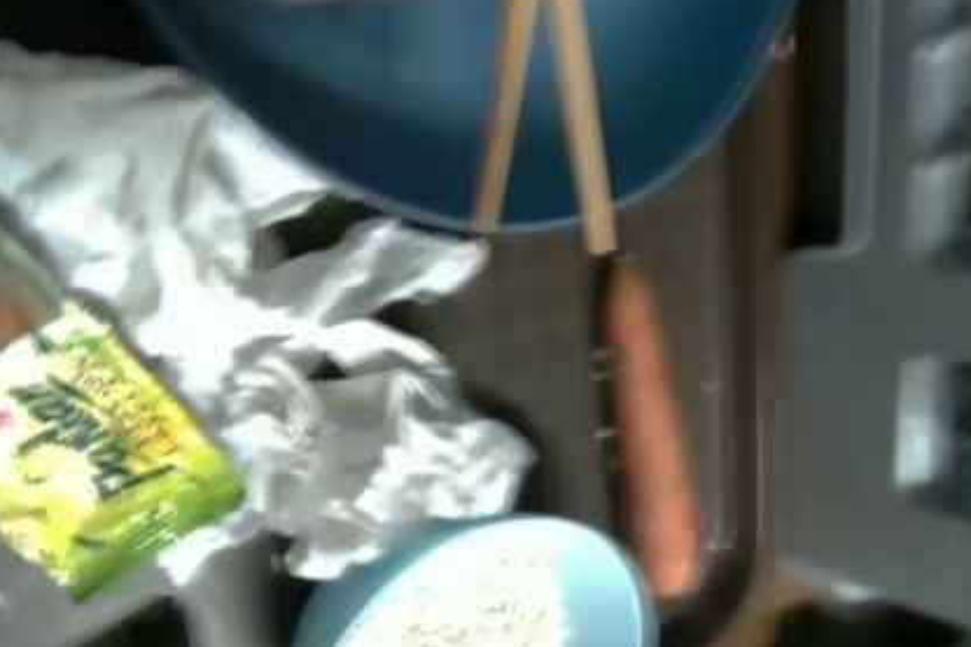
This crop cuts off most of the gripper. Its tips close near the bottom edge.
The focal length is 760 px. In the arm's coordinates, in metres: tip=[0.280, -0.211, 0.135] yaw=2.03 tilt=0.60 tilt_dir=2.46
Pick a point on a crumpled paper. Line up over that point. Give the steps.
Crumpled paper: at (313, 395)
Where the gripper would land: (230, 411)
Gap right in the picture ≈ 0.021 m
Gap up in the picture ≈ 0.002 m
Picture right, in the arm's axes = (cos(yaw), sin(yaw)) = (cos(2.03), sin(2.03)) = (-0.443, 0.896)
Picture up, in the arm's axes = (-sin(yaw), cos(yaw)) = (-0.896, -0.443)
Move = gap right × picture right + gap up × picture up = 0.021 × (-0.443, 0.896) + 0.002 × (-0.896, -0.443) = (-0.011, 0.018) m
Target = tip + move = (0.280, -0.211) + (-0.011, 0.018) = (0.269, -0.193) m
Distance to move = √((-0.011)² + 0.018²) = 0.021 m
Already lined up (within 0.02 m)? 0.021 ≥ 0.02, so no
